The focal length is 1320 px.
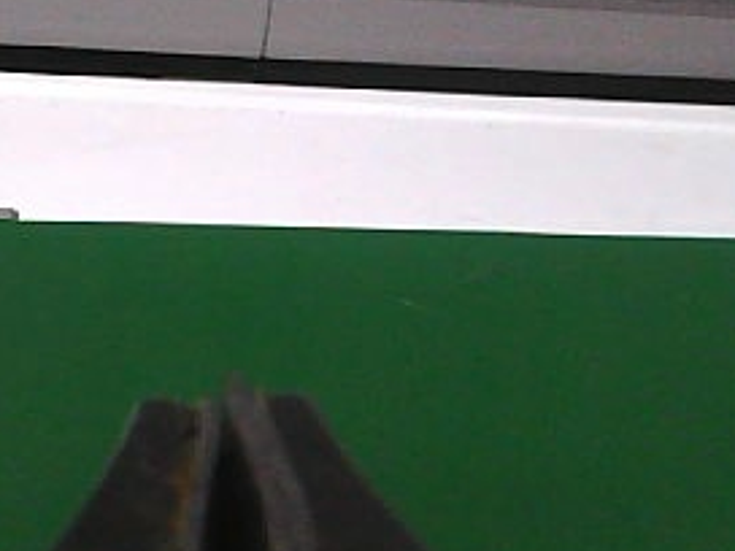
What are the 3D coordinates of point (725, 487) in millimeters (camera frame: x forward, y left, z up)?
(380, -96, -57)

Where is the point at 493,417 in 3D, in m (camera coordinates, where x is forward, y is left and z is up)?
(0.383, -0.035, -0.039)

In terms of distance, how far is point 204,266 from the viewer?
1.339 ft

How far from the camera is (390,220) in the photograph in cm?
54.9

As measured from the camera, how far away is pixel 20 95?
56.9 cm

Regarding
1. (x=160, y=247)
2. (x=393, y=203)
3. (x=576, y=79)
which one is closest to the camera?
(x=160, y=247)

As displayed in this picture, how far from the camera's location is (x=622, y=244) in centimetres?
45.0

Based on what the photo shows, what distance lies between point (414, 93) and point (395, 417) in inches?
10.72

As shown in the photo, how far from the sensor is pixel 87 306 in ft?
1.271

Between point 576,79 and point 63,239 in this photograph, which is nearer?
point 63,239

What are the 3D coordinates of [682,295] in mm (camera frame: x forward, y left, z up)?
(436, -98, -6)

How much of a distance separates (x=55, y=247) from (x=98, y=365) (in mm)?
51

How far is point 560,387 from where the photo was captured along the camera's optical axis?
1.302 feet

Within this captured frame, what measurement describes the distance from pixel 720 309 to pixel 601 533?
10.5 cm

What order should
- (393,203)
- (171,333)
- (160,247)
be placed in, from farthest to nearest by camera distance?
(393,203), (160,247), (171,333)

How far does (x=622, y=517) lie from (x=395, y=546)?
0.284 meters

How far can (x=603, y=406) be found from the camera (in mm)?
394

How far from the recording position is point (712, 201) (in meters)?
0.593

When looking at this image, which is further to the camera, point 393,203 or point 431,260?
point 393,203

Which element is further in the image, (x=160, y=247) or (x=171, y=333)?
(x=160, y=247)

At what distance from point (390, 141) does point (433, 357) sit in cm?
20.8

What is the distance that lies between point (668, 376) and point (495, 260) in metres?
0.063

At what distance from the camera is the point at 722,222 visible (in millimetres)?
583
